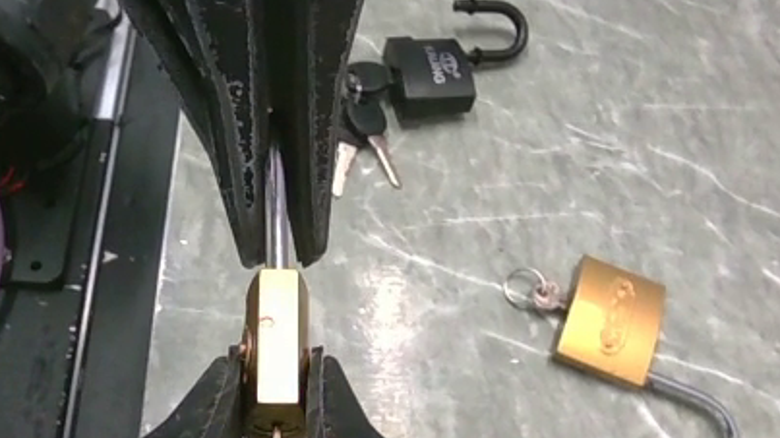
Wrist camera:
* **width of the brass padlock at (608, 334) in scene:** 5 cm
